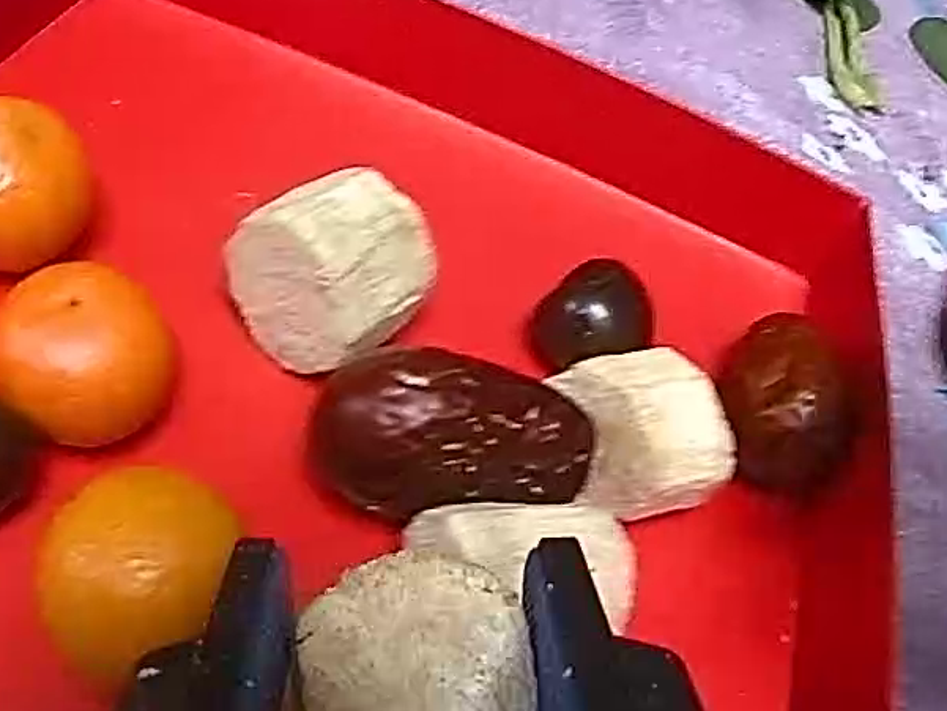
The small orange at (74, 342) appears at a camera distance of 15.6 cm.
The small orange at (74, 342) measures 3.4 cm across.
